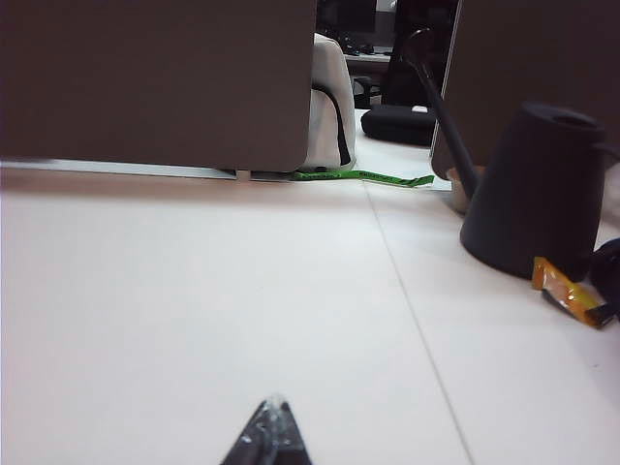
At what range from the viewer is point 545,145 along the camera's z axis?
46.0cm

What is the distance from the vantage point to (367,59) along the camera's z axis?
3582mm

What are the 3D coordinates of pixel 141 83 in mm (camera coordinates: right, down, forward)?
(-254, -215, 647)

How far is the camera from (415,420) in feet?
1.00

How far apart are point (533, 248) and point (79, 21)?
2.137ft

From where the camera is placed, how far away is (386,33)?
3.71 metres

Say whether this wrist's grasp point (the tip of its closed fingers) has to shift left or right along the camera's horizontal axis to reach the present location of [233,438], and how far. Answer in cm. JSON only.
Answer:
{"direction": "left", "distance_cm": 4.3}

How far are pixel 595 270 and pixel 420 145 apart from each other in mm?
585

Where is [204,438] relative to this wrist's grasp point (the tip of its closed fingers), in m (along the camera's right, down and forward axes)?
(-0.062, 0.095, 0.187)

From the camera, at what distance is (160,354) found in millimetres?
349

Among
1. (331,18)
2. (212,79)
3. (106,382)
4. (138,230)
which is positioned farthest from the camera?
(331,18)

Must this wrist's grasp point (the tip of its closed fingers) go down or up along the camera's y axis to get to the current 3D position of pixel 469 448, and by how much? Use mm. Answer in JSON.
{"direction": "down", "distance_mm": 103}

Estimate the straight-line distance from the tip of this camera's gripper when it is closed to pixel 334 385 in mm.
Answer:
248

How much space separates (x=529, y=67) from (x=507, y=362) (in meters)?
0.46

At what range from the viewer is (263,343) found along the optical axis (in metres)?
0.37

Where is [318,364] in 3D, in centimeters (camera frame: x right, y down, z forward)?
(0.2, 10.6, 34.9)

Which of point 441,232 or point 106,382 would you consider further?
point 441,232

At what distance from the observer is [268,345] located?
1.201 ft

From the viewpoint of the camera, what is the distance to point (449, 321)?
41.1 cm

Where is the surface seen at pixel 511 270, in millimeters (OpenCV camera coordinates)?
(221, 45, 499)

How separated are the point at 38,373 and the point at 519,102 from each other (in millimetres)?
672

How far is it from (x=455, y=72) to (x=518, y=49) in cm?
8.8

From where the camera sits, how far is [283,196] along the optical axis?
67.9 centimetres

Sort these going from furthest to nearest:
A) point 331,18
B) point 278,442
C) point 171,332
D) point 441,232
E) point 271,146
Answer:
point 331,18
point 271,146
point 441,232
point 171,332
point 278,442

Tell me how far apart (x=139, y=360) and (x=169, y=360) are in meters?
0.02

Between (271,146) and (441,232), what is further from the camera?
(271,146)
